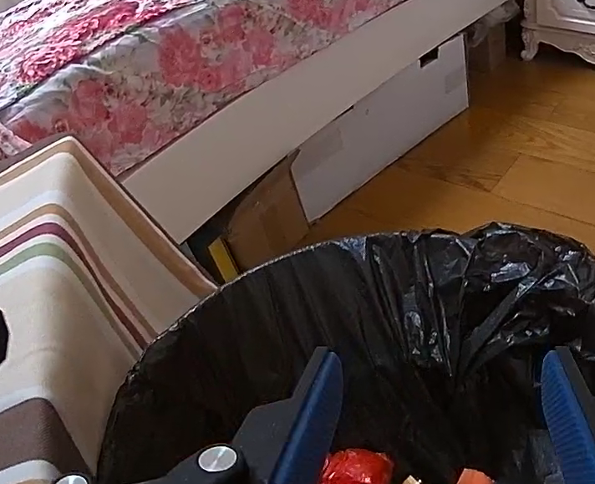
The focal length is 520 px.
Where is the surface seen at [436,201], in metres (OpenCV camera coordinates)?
(0.323, -0.096, 1.168)

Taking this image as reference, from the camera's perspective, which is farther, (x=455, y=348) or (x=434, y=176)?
(x=434, y=176)

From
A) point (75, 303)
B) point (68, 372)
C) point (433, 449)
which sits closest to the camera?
point (68, 372)

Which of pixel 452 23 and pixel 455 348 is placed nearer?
pixel 455 348

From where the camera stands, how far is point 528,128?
128.8 cm

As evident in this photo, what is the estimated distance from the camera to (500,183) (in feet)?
3.78

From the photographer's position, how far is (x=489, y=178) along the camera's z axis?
1.18 metres

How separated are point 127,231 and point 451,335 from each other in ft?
0.88

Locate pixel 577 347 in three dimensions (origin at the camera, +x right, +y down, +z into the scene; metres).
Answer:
(0.137, 0.055, 0.227)

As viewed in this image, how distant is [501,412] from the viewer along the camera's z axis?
25.5cm

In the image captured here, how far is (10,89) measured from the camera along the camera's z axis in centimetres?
62.7

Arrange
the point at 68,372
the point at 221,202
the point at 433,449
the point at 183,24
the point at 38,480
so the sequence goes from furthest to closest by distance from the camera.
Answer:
the point at 221,202, the point at 183,24, the point at 433,449, the point at 68,372, the point at 38,480

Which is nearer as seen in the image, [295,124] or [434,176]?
[295,124]

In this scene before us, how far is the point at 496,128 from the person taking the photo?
1325 millimetres

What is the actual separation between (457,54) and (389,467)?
4.208ft

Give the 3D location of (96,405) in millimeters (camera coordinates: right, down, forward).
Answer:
(-102, 77, 231)

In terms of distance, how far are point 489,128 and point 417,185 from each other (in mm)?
312

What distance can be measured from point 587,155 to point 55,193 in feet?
4.05

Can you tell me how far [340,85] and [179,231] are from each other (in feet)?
1.50

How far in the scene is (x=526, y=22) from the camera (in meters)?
1.49

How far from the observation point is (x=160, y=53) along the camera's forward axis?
742 millimetres

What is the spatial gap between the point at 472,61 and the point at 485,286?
1.38 meters

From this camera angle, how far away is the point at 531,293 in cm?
23.8
